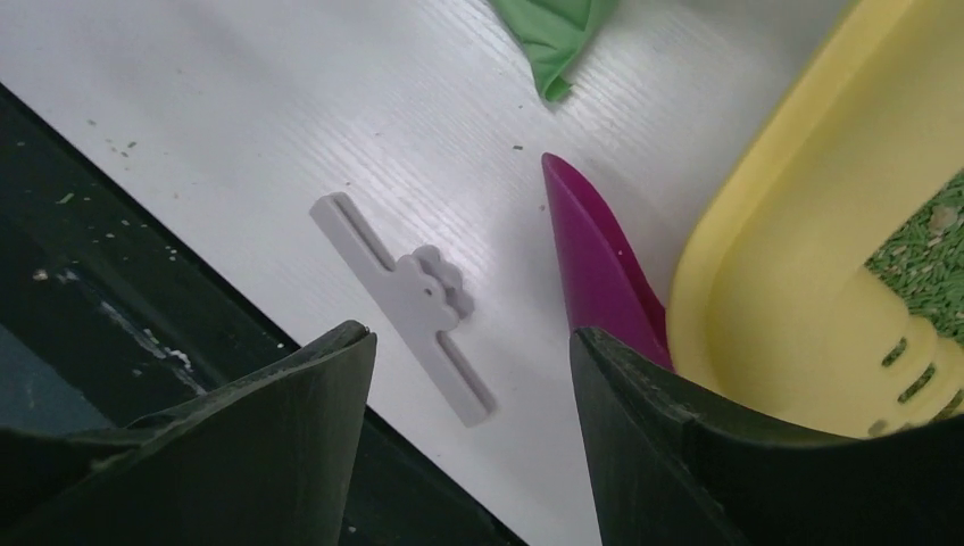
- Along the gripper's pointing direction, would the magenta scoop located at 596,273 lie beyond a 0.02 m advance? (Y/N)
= Y
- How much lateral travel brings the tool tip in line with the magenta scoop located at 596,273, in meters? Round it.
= right 0.05
